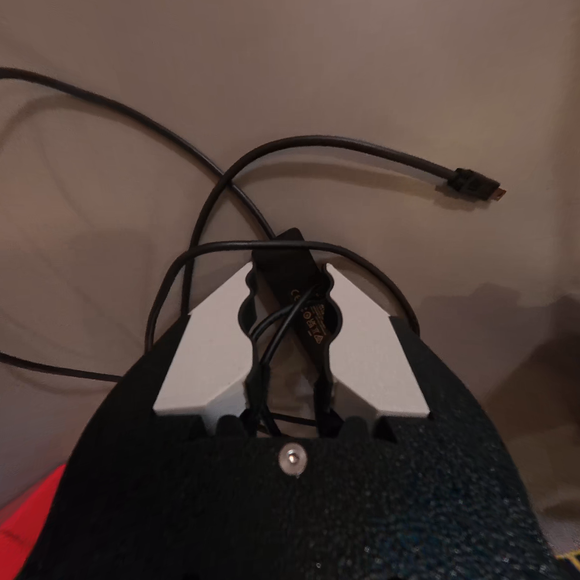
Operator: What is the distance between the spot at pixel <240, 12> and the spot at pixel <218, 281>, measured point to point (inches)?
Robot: 5.4 inches
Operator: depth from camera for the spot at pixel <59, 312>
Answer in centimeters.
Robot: 17.0 centimeters
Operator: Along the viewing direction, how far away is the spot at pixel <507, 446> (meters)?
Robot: 0.202 meters
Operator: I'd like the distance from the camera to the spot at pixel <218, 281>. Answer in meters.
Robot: 0.162 meters
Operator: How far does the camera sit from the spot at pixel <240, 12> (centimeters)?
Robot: 11.8 centimeters
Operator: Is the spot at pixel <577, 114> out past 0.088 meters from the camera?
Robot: yes
